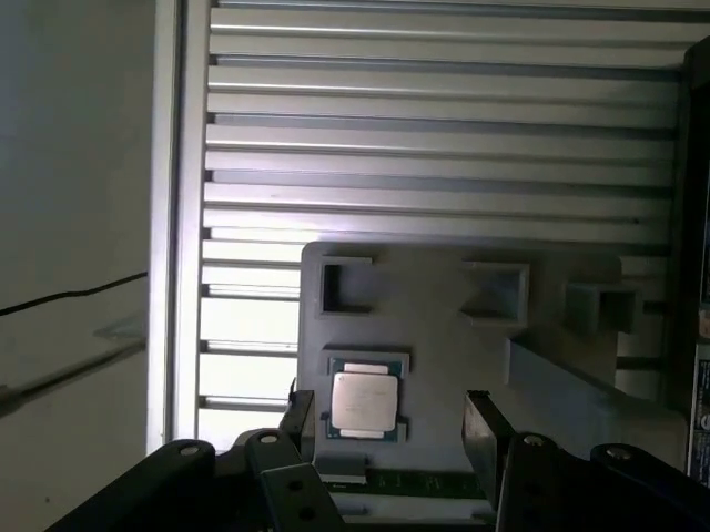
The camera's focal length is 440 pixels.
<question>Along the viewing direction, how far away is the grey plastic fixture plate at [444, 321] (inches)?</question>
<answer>approx. 11.7 inches</answer>
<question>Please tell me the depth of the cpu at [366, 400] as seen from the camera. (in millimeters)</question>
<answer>approx. 284 millimeters</answer>
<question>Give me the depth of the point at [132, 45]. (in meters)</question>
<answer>approx. 1.113 meters</answer>
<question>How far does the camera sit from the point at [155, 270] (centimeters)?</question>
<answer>approx. 30.3 centimeters</answer>
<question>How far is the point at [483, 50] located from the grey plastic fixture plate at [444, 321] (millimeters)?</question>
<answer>approx. 187 millimeters</answer>
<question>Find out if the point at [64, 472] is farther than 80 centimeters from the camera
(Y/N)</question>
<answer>Y</answer>
